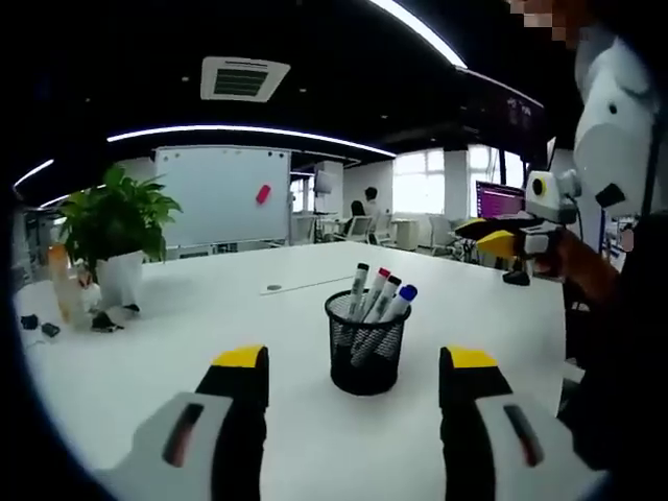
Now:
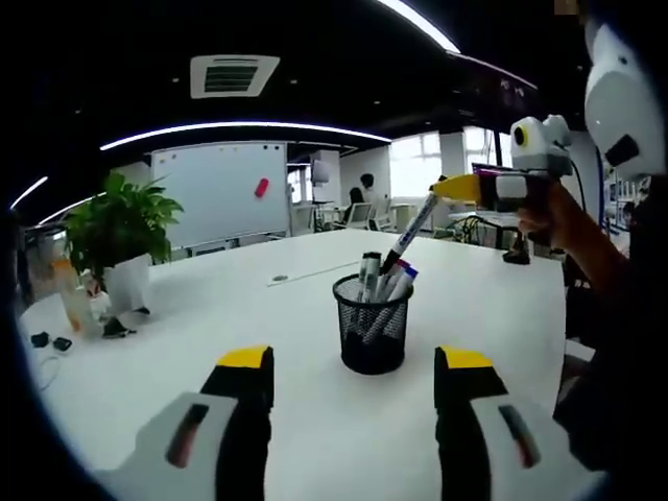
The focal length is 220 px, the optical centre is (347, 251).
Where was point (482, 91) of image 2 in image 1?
[488, 110]
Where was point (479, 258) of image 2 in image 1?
[479, 278]
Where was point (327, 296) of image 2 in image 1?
[319, 312]
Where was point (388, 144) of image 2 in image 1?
[393, 159]
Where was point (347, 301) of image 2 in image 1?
[338, 318]
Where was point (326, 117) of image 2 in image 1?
[332, 128]
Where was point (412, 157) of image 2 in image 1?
[416, 173]
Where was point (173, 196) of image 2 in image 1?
[172, 195]
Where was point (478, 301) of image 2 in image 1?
[476, 322]
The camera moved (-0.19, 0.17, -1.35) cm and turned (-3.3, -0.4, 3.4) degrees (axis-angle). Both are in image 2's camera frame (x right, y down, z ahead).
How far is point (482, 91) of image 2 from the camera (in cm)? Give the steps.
Same point in image 1: (488, 110)
Lens distortion: too large to triangulate
Estimated depth ≈ 62.3 cm
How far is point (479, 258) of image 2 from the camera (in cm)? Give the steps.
Same point in image 1: (479, 278)
Lens distortion: too large to triangulate
Estimated depth ≈ 65.1 cm
